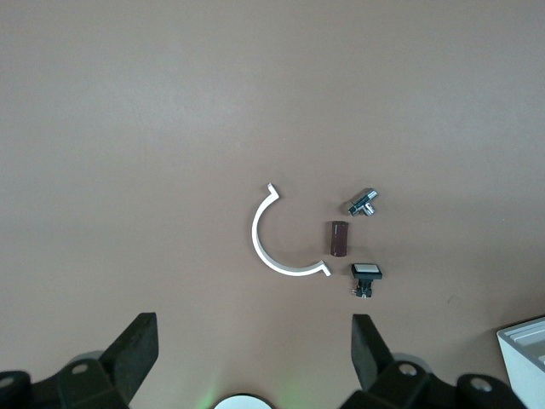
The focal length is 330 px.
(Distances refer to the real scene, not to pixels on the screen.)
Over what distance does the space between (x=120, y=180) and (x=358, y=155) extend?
435 millimetres

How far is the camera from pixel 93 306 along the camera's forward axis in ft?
2.149

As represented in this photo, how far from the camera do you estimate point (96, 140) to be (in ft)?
1.949

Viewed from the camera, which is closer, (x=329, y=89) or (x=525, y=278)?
(x=329, y=89)

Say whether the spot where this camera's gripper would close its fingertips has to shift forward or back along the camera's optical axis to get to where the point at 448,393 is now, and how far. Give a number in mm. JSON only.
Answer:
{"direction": "back", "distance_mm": 64}

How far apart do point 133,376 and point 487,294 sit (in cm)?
68.8

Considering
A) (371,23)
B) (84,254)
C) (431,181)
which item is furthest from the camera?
(84,254)

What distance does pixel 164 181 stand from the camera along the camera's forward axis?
23.81 inches

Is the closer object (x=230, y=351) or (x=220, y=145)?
(x=220, y=145)

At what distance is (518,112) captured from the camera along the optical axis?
56.6cm

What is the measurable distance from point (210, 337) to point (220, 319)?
44mm

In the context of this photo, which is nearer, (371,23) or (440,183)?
(371,23)

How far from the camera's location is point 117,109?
0.583 m

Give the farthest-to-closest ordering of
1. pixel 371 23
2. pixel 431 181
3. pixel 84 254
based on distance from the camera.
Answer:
pixel 84 254
pixel 431 181
pixel 371 23

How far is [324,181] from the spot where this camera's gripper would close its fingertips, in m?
0.457

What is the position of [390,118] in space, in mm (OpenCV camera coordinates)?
(201, -157, 573)

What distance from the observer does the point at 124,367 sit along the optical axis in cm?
12.0

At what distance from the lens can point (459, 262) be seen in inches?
24.32

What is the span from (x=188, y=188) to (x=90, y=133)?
20.1 centimetres

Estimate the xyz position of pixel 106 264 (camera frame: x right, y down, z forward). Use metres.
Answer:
(-0.329, 0.110, 0.638)

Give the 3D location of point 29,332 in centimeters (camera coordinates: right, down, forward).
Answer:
(-50.3, 25.5, 66.9)

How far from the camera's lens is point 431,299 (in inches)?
24.90

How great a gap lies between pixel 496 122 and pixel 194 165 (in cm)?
53.6

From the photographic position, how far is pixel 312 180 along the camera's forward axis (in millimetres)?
597

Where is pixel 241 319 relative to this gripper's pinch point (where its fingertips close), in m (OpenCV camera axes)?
(-0.056, 0.159, 0.487)

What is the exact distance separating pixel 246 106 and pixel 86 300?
1.616 feet

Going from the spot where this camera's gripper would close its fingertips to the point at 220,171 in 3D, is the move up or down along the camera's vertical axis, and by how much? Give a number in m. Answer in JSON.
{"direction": "up", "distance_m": 0.128}
